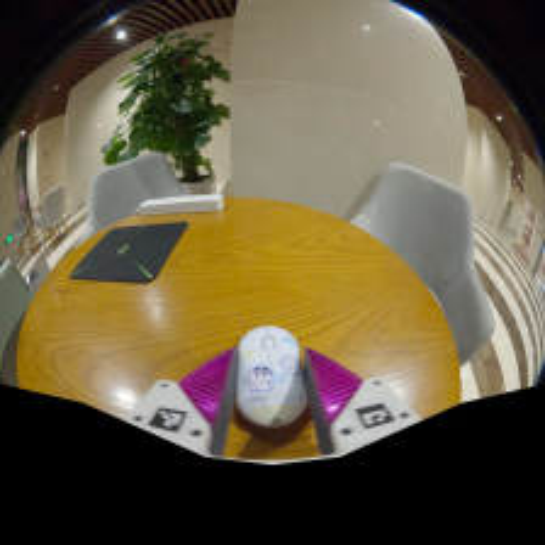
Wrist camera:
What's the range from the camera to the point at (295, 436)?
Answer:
The estimated depth of the point at (295, 436) from the camera is 14.0cm.
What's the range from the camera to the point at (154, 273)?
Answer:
The estimated depth of the point at (154, 273) from the camera is 30.0cm.
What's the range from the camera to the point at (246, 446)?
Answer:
The estimated depth of the point at (246, 446) from the camera is 13.2cm.
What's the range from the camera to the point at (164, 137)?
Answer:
The estimated depth of the point at (164, 137) from the camera is 108.5cm.
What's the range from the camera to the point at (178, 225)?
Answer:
The estimated depth of the point at (178, 225) from the camera is 42.9cm.
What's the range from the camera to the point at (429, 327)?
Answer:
The estimated depth of the point at (429, 327) from the camera is 22.6cm.
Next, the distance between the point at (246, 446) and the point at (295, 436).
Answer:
The Euclidean distance from the point at (246, 446) to the point at (295, 436) measures 4.3cm.
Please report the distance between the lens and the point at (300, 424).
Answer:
The estimated depth of the point at (300, 424) from the camera is 14.9cm.
